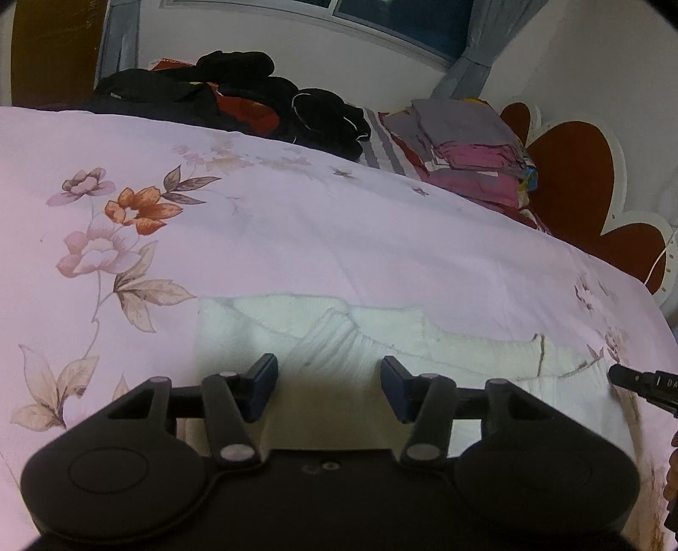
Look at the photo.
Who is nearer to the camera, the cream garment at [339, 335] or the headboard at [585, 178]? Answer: cream garment
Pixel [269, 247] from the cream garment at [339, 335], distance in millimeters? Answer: 84
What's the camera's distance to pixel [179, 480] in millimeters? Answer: 46
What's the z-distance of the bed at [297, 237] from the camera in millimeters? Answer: 232
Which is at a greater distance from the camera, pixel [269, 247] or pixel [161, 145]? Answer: pixel [161, 145]
